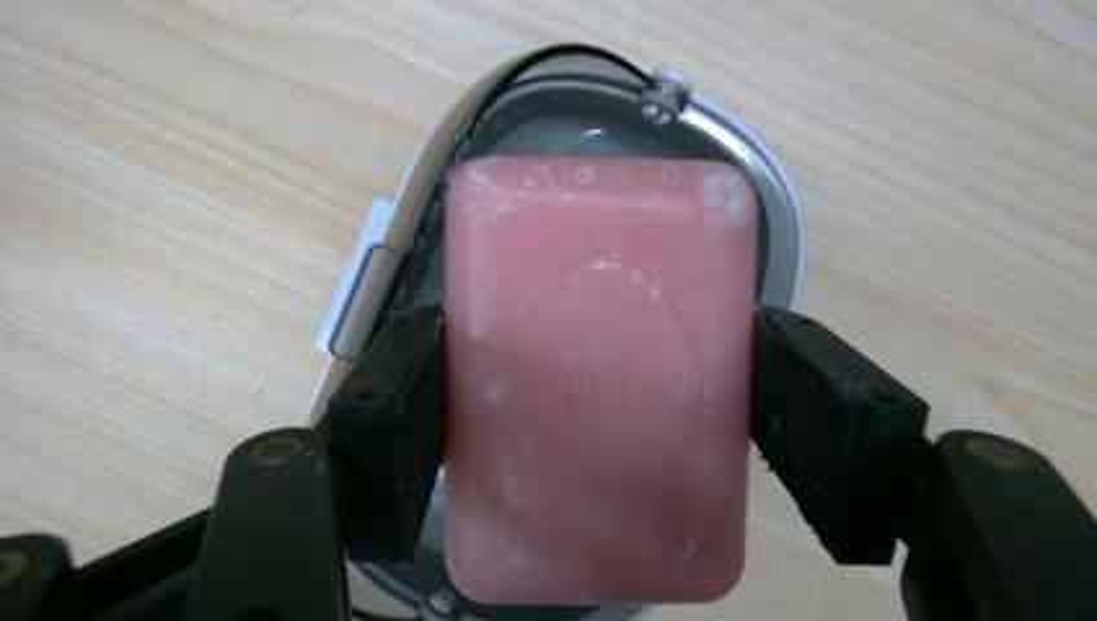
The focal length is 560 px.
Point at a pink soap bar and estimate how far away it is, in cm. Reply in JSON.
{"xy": [598, 247], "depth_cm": 8.6}
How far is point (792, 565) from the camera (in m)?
0.172
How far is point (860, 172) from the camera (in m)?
0.168
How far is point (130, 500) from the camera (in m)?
0.166
